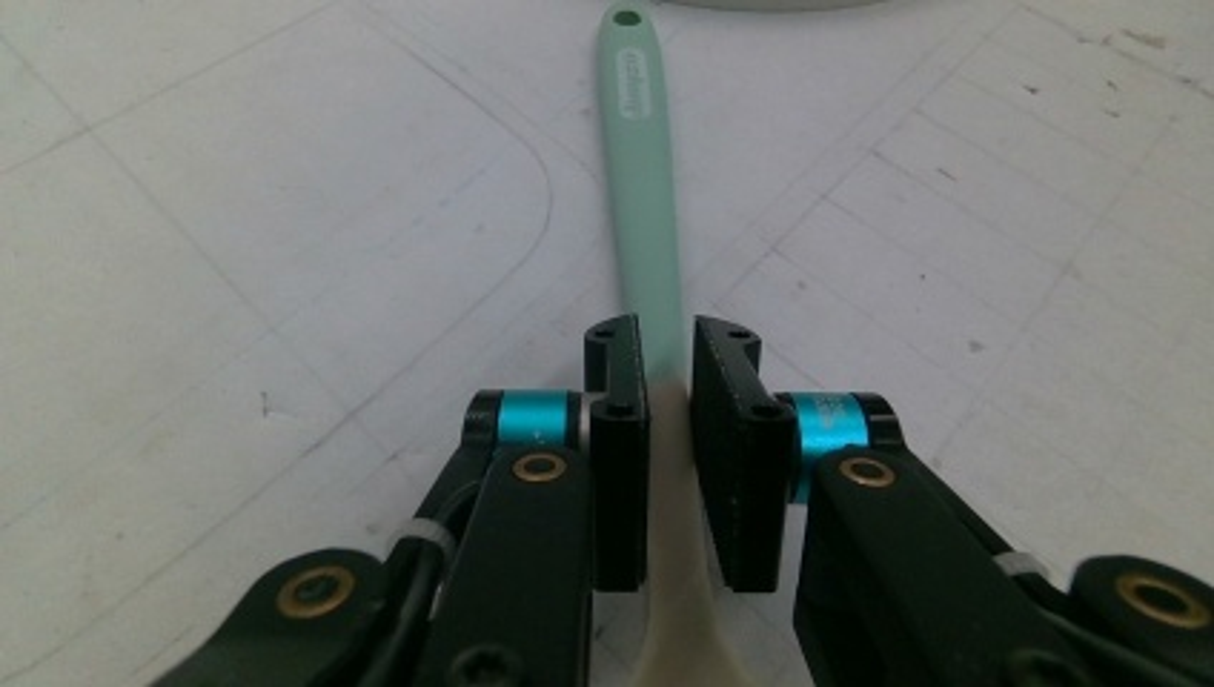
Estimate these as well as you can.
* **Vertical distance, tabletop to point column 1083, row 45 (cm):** 0
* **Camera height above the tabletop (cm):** 10
